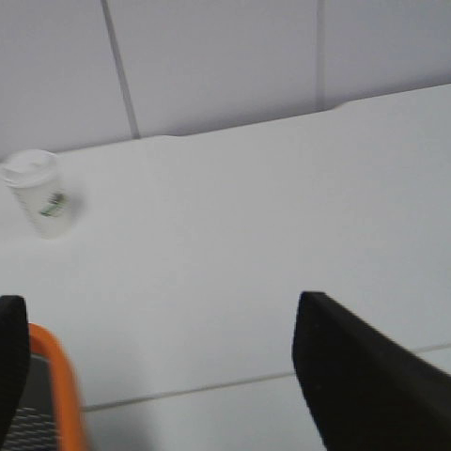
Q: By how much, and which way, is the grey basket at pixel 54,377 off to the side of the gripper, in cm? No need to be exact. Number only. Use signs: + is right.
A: -7
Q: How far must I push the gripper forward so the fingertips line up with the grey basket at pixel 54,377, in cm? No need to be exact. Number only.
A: 14
